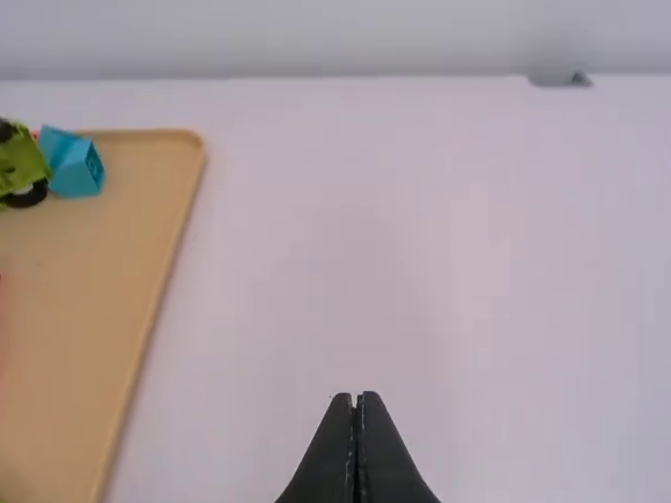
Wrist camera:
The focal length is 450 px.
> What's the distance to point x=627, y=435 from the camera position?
About 21.9 centimeters.
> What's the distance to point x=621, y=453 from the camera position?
About 21.2 centimeters.
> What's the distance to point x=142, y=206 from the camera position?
About 33.9 centimeters.
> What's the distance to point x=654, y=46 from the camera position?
About 49.4 centimeters.
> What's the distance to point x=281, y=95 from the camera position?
About 46.5 centimeters.
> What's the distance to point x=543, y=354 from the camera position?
About 25.1 centimeters.
